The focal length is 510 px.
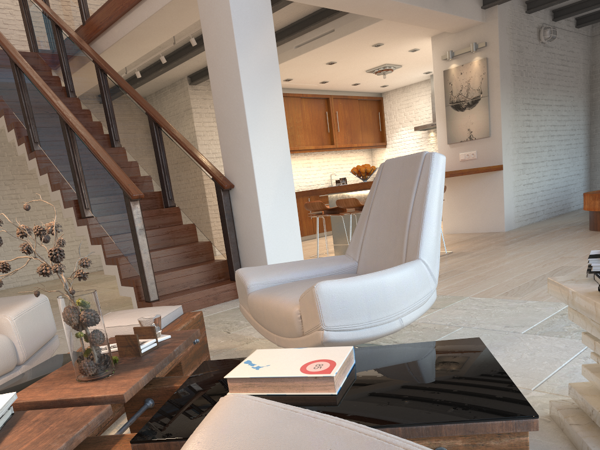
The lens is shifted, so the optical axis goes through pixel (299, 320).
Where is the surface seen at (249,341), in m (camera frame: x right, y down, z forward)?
(-0.33, 0.14, 3.30)

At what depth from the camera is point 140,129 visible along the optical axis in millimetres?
5525

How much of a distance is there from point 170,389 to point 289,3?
5343 millimetres

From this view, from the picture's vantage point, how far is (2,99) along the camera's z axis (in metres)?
5.99

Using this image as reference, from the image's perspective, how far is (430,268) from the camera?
7.82 feet

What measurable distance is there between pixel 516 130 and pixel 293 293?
246 inches

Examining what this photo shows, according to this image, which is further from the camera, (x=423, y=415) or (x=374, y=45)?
(x=374, y=45)

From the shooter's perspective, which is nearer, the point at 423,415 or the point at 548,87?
the point at 423,415

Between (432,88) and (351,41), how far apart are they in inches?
144

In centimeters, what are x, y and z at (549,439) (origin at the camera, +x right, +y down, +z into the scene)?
(81, 39, 166)

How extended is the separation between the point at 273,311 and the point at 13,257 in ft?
25.2

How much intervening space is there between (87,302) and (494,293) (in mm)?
2979

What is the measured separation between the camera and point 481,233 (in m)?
7.38

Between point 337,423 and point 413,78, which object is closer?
point 337,423

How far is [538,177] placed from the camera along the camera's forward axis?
7790mm

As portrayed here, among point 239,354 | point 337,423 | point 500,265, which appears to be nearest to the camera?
point 337,423

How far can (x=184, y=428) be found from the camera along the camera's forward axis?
1.28 m

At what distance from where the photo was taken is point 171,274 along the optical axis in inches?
183

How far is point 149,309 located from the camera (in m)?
2.52

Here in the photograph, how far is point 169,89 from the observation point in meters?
9.01

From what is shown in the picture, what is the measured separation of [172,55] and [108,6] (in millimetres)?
1544

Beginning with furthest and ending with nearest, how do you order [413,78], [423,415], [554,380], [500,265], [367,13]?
[413,78], [367,13], [500,265], [554,380], [423,415]

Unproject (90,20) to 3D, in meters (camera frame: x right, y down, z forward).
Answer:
(-2.53, -3.62, 6.16)
